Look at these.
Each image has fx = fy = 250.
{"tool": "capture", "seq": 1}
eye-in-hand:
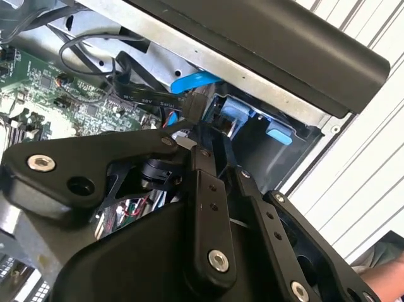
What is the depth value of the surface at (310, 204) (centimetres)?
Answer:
36.6 cm.
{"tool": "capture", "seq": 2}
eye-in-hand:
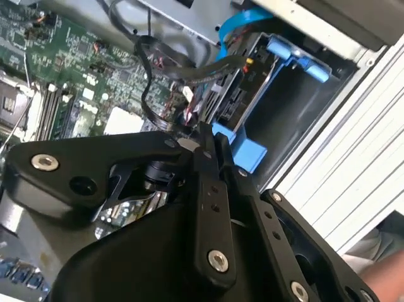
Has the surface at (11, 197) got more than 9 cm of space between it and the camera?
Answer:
No.
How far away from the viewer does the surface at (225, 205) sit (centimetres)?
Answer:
8.9 cm.
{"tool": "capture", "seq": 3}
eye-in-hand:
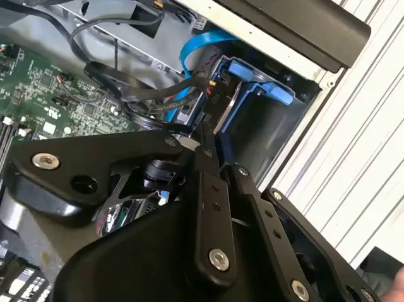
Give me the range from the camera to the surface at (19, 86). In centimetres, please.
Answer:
30.3 cm.
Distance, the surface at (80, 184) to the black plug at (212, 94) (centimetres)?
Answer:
11.9 cm.
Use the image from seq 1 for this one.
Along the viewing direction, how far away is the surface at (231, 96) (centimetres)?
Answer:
15.2 cm.
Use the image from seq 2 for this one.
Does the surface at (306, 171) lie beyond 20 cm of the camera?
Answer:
Yes.
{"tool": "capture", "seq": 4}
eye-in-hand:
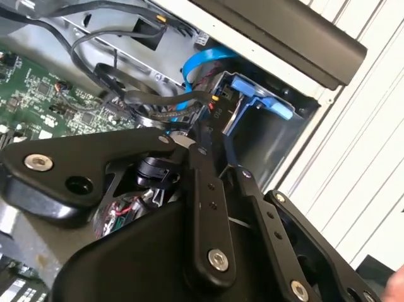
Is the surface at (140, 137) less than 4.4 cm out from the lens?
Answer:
No.
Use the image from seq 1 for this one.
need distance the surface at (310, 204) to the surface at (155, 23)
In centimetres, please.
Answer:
33.7 cm.
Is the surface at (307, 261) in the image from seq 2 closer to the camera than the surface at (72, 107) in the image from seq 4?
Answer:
Yes.
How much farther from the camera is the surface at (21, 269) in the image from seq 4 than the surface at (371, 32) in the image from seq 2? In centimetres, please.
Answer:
20.1 cm.
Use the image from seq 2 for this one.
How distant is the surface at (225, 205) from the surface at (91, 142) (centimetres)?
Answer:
5.3 cm.
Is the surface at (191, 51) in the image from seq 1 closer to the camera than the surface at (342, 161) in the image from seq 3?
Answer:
Yes.
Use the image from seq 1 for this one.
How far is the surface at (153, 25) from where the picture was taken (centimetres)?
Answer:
12.4 cm.
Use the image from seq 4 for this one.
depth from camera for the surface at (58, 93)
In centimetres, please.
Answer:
30.2 cm.
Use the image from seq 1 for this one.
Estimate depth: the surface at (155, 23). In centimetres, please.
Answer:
12.4 cm.
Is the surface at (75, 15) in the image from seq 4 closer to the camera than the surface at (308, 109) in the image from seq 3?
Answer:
No.
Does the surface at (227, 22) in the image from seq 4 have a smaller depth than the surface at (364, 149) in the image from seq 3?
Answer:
Yes.
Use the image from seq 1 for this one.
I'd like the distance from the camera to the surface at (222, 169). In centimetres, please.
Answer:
13.2 cm.
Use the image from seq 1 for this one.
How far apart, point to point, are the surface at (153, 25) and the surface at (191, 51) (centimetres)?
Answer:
2.2 cm.
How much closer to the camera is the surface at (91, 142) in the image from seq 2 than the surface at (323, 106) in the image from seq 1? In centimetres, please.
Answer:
4.9 cm.
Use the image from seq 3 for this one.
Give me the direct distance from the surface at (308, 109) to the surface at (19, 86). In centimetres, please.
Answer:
33.0 cm.
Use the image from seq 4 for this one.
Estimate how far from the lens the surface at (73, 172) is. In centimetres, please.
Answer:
7.2 cm.
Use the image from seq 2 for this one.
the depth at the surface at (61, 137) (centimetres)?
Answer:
36.4 cm.
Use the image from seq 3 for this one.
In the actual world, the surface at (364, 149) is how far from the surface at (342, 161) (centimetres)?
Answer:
3.3 cm.
